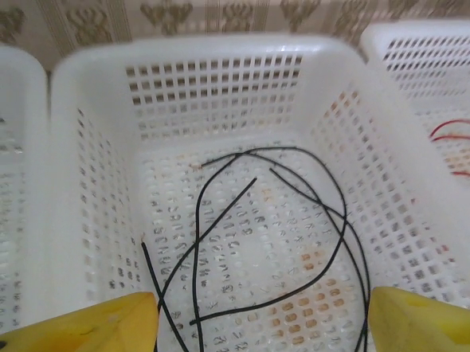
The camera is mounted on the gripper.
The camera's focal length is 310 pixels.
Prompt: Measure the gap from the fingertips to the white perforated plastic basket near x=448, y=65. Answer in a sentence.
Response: The separation between the fingertips and the white perforated plastic basket near x=448, y=65 measures 17.0 inches.

